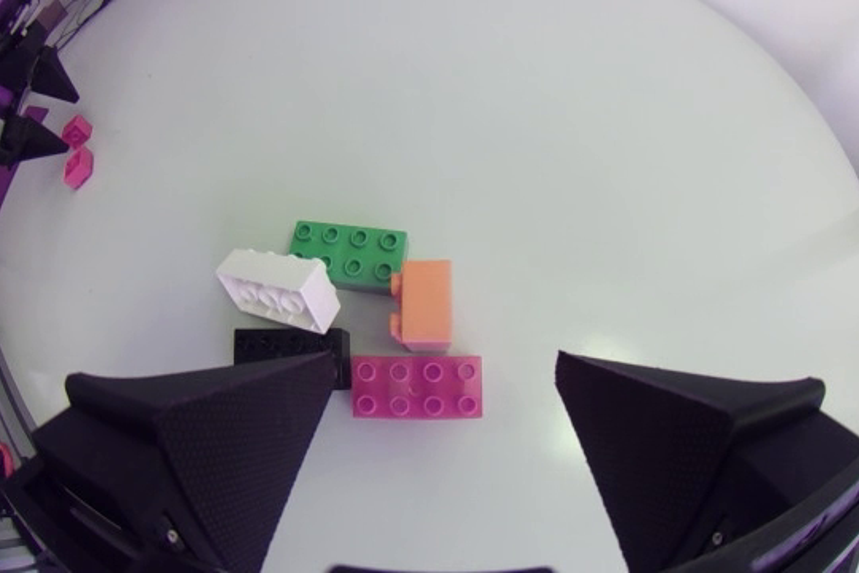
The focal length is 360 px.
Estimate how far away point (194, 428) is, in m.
0.046
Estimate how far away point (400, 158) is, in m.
0.223
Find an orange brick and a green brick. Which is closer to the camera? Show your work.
Orange brick: at (420, 285), depth ≈ 13.5 cm
Green brick: at (360, 252), depth ≈ 18.3 cm
Compare the depths: 13.5 < 18.3
Closer to the camera: orange brick
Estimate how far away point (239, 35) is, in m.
0.266
